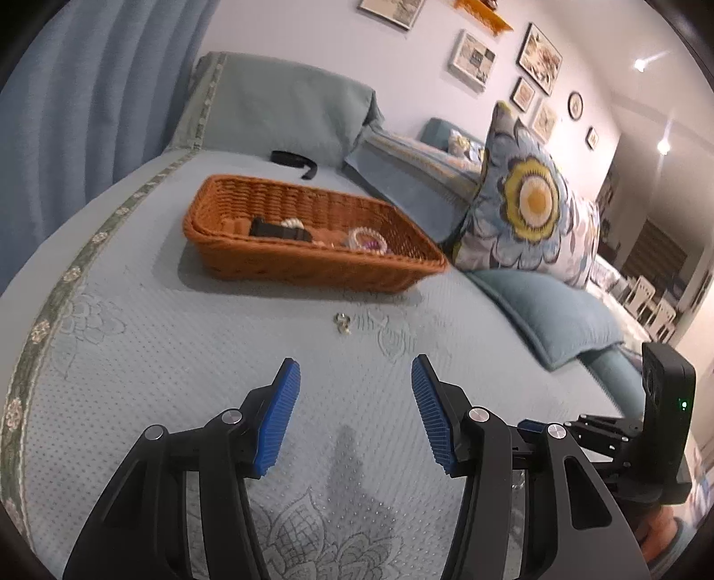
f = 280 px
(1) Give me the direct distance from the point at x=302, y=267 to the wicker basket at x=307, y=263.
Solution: 0.8 cm.
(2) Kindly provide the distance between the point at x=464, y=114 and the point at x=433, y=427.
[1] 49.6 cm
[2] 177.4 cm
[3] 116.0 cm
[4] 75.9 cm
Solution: 2
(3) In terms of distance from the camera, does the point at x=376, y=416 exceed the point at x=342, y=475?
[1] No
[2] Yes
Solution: 2
